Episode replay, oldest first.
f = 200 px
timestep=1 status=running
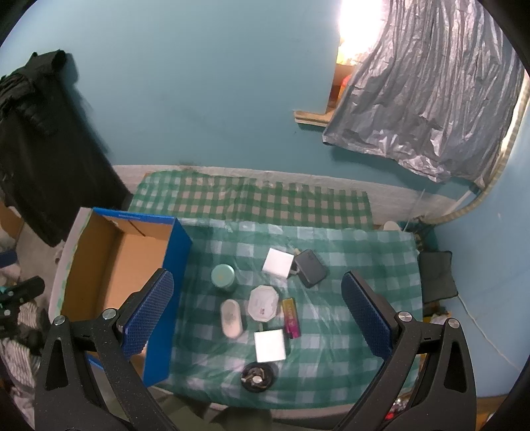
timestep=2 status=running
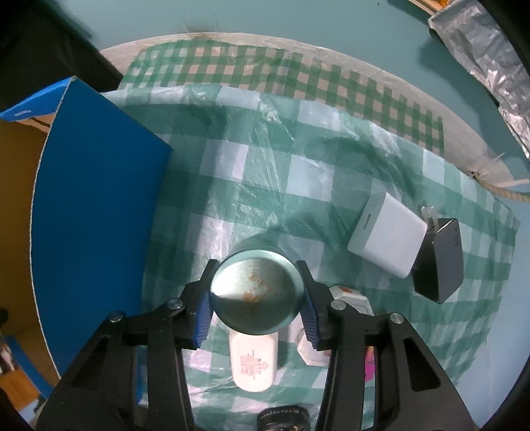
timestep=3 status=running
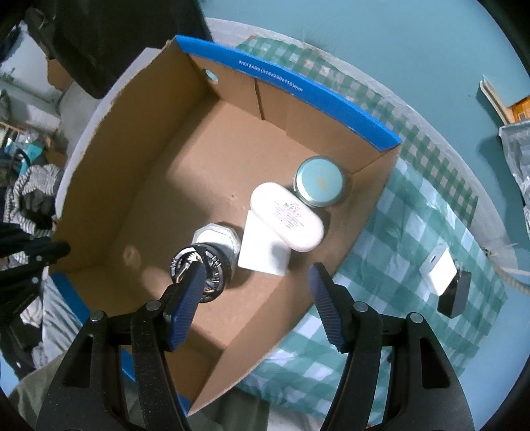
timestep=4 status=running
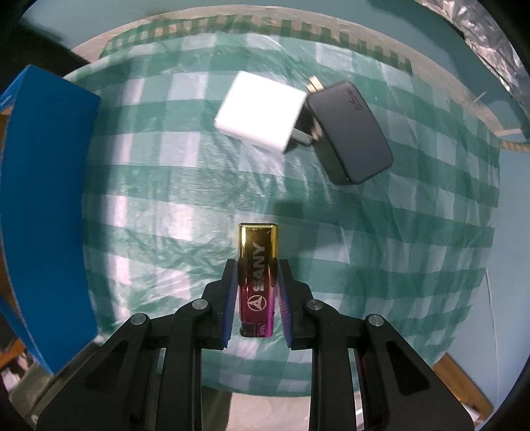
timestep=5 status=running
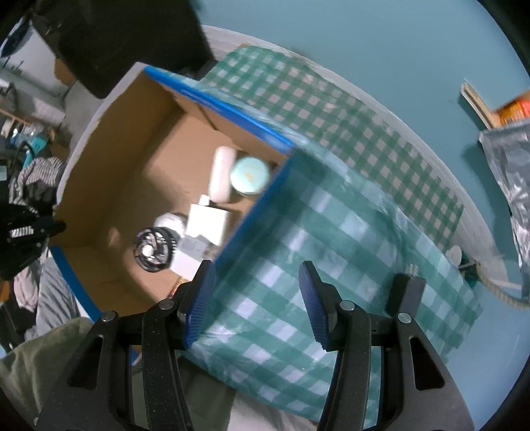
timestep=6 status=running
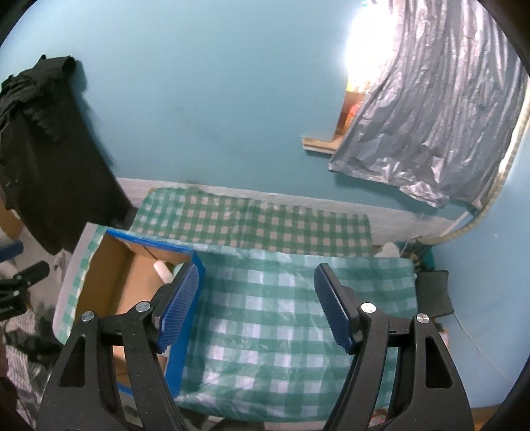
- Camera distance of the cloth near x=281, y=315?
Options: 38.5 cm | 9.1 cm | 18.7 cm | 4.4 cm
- 38.5 cm
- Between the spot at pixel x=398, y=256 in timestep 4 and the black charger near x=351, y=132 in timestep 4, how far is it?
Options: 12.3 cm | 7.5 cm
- 12.3 cm
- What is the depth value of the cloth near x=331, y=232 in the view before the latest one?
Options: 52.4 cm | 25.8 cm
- 25.8 cm
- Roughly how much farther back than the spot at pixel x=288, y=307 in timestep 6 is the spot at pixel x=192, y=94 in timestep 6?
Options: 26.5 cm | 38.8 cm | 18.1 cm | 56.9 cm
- 18.1 cm
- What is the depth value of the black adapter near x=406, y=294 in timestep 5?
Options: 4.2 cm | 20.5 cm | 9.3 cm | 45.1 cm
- 20.5 cm
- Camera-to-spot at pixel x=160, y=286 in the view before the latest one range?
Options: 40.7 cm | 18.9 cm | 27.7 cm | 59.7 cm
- 27.7 cm
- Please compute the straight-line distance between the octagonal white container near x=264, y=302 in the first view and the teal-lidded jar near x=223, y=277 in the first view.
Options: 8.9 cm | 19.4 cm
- 8.9 cm
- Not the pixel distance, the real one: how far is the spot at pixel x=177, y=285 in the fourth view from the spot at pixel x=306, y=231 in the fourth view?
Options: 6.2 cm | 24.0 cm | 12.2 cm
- 12.2 cm
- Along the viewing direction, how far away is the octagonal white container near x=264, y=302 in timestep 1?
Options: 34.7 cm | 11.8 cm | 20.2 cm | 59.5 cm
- 34.7 cm
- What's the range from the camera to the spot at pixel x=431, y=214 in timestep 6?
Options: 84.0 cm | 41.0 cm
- 84.0 cm
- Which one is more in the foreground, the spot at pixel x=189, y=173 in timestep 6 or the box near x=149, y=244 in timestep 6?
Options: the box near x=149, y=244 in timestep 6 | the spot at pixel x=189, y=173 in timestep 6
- the box near x=149, y=244 in timestep 6
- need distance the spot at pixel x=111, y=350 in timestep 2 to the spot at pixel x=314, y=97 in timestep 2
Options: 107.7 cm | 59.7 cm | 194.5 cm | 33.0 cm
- 59.7 cm
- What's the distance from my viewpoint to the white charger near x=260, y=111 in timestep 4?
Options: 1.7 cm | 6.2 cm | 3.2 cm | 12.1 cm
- 12.1 cm
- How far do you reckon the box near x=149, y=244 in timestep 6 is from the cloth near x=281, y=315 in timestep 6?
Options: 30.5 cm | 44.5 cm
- 30.5 cm
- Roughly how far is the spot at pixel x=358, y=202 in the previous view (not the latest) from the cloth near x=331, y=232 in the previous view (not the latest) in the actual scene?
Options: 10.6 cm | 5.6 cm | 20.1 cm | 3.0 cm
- 5.6 cm
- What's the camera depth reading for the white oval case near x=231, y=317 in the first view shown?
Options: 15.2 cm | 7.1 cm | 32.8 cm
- 32.8 cm
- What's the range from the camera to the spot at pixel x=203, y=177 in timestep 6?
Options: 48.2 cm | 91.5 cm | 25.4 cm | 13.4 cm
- 91.5 cm
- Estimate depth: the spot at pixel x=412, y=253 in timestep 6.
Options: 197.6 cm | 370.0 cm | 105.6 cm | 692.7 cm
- 105.6 cm
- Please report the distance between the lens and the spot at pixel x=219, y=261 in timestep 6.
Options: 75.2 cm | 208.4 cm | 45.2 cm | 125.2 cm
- 45.2 cm
